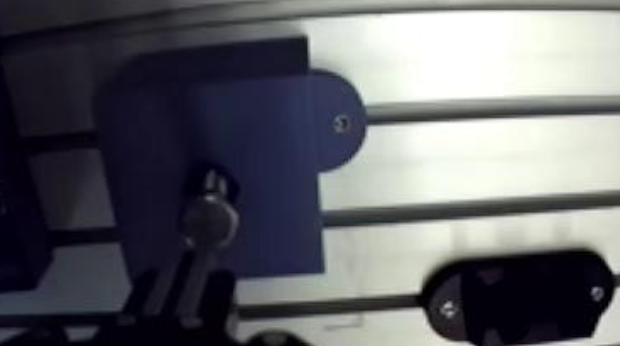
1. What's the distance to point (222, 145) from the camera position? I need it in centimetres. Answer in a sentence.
In this image, the depth of point (222, 145) is roughly 21.5 cm.
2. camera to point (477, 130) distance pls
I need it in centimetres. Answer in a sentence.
Point (477, 130) appears at a camera distance of 28.8 cm.
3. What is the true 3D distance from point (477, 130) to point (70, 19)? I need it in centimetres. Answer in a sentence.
The direct distance between point (477, 130) and point (70, 19) works out to 18.8 cm.
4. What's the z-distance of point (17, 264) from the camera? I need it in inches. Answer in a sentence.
Point (17, 264) has a depth from the camera of 11.0 in.
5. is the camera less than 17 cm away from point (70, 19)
no
